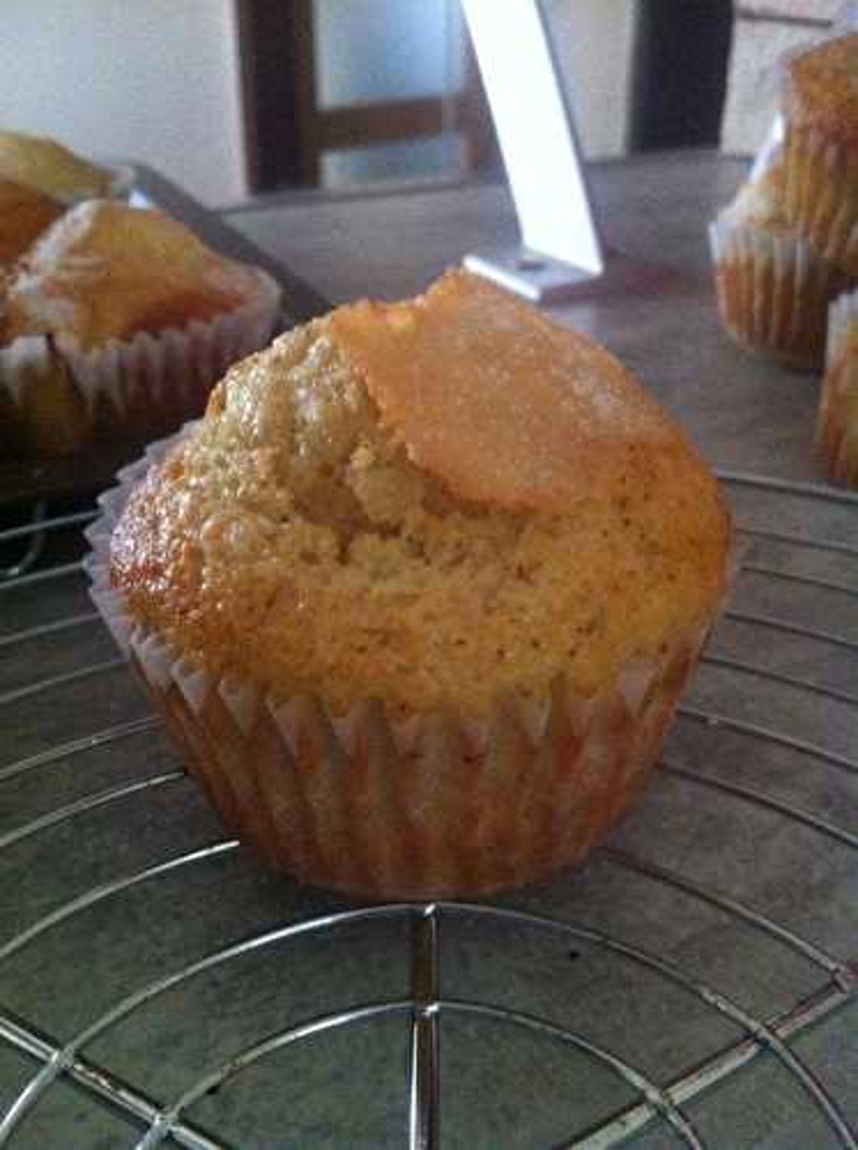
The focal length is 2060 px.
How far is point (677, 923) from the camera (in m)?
0.238
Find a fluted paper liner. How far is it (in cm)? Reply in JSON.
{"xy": [405, 769], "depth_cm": 23.0}
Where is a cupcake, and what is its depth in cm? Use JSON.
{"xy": [417, 594], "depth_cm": 22.5}
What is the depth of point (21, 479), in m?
0.307
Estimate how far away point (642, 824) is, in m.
0.256
